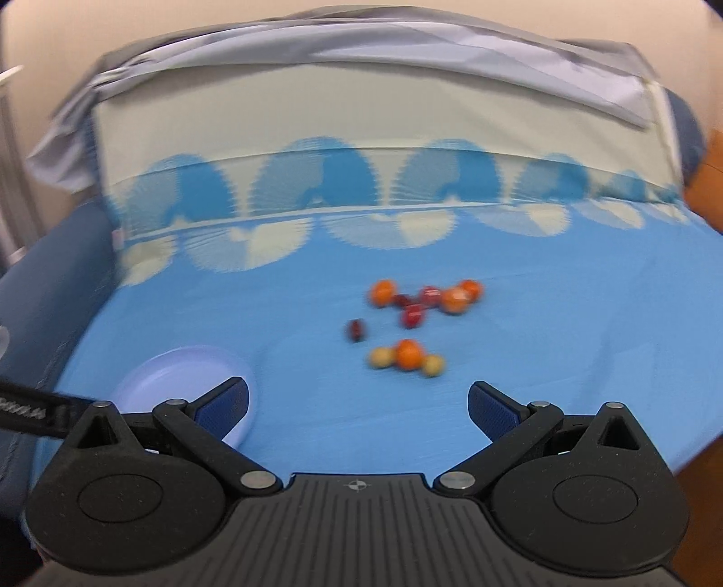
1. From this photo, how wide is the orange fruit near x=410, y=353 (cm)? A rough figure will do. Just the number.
3
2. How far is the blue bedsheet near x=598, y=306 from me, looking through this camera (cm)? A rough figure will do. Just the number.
45
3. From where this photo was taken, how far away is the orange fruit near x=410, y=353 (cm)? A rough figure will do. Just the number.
38
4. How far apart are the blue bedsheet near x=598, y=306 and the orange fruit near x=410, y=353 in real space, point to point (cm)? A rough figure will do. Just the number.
34
